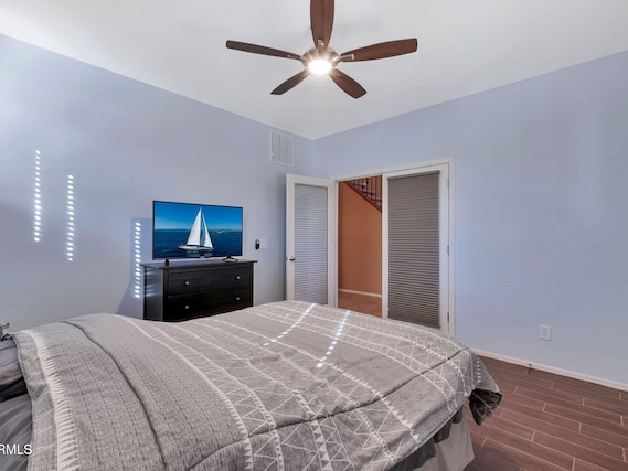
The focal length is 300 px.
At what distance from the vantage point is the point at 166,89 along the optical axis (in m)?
3.11

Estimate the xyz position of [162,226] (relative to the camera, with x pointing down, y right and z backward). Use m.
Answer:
(-0.09, -1.47, -2.84)

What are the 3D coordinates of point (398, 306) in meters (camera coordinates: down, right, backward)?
(0.89, 1.07, -3.78)

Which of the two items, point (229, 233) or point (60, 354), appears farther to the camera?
point (229, 233)

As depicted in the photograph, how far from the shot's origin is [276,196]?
417cm

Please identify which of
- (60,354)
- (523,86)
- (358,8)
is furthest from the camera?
(523,86)

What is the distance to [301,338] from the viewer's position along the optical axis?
4.65 feet

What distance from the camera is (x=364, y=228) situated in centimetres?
604

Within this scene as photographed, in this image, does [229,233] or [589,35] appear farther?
[229,233]

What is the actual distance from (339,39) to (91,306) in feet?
10.2

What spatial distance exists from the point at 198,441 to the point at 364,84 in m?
3.18

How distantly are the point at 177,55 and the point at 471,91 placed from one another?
292 cm

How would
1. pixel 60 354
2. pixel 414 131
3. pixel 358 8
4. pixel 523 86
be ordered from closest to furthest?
pixel 60 354
pixel 358 8
pixel 523 86
pixel 414 131

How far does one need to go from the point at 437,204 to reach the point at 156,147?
3.16m

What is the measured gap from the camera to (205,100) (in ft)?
11.0

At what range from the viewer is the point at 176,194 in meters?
3.18

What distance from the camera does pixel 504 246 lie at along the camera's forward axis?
119 inches

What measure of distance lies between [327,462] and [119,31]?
9.86ft

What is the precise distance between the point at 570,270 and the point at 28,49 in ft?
16.3

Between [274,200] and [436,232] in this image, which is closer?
[436,232]

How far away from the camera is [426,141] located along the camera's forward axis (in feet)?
11.7

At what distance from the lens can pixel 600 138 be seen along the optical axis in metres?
2.59

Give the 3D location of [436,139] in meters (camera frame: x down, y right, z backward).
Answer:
(-1.11, 1.41, -3.48)
